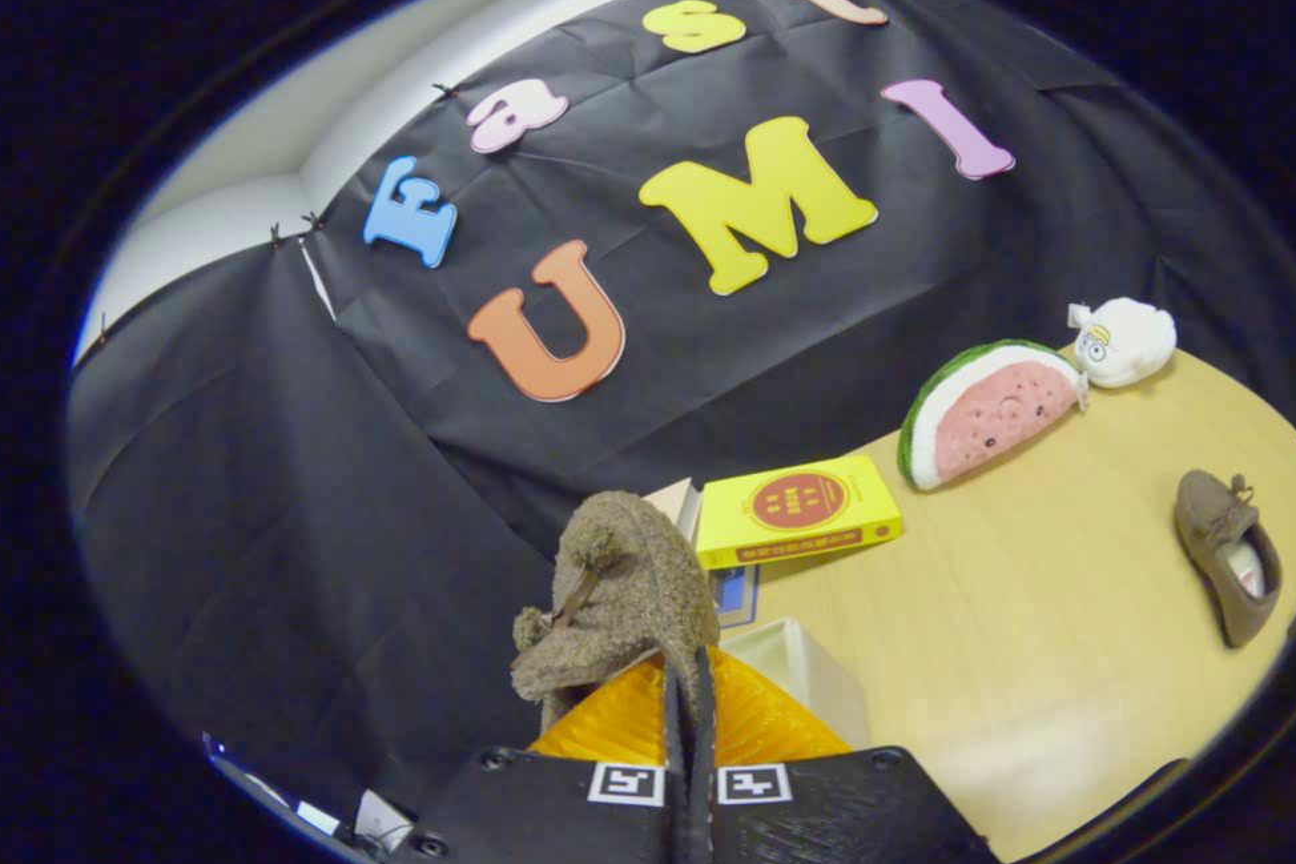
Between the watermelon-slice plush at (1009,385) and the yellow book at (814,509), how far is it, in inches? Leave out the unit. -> 13.5
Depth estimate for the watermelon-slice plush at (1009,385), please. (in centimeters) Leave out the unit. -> 46.8
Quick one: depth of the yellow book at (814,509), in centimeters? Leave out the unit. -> 56.1
